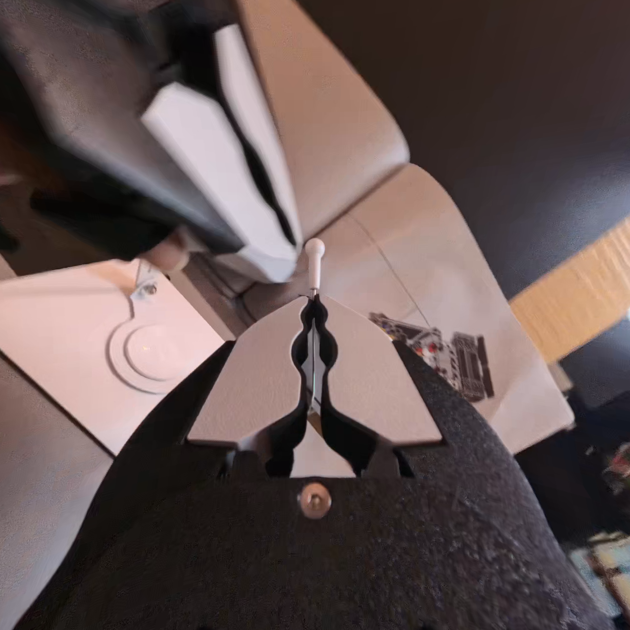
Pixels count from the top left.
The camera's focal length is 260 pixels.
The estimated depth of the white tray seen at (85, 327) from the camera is 23.5 centimeters.
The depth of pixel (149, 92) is 5.7 centimeters.
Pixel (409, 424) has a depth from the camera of 6.8 centimeters.
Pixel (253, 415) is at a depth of 6.9 centimeters.
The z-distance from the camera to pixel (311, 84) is 12.7 centimeters.
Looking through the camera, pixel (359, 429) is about 6.6 centimeters away.
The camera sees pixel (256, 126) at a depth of 9.6 centimeters.
